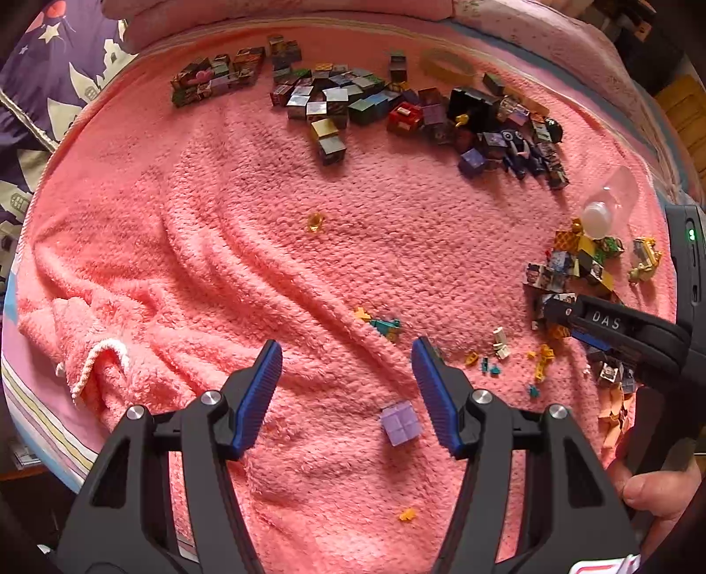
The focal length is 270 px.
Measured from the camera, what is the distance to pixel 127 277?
198 mm

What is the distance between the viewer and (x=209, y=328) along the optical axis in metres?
0.19

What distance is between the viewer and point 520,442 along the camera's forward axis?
58 mm

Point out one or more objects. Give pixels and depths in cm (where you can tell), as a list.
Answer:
- small lilac cube (399, 423): 14.2 cm
- purple patterned cloth (53, 88)
- pink towel (247, 247): 19.8 cm
- orange crumb (407, 515)

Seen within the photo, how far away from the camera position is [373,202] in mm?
222

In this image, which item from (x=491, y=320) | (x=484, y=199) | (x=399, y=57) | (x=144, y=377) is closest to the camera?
(x=144, y=377)

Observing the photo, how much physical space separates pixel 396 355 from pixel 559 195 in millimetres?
273

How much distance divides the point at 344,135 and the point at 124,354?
0.908 feet

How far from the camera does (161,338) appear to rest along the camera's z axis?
0.547ft

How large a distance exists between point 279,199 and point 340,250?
0.07 metres

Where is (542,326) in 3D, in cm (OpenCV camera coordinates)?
(18.2, 4.2, 20.6)

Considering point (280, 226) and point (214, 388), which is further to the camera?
point (280, 226)

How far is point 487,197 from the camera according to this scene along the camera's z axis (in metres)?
0.23

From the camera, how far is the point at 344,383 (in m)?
0.17

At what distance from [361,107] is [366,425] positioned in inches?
11.10

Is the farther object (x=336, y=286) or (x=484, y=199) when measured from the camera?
(x=484, y=199)

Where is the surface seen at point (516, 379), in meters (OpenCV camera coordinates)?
(0.141, 0.082, 0.185)

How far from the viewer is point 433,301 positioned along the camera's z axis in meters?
0.20
